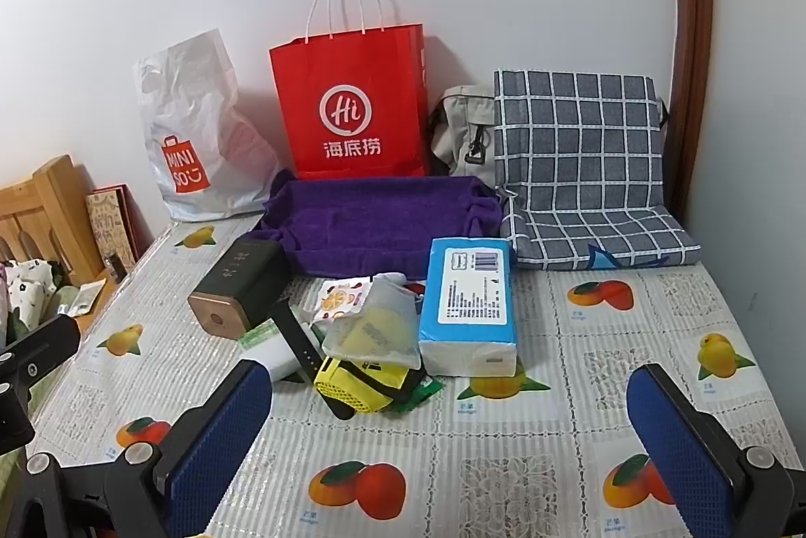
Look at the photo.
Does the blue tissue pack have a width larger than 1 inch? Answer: yep
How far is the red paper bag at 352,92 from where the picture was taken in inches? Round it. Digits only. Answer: 24
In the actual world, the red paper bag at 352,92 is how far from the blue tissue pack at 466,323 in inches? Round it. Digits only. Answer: 16
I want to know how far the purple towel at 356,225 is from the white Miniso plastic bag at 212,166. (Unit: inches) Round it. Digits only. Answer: 10
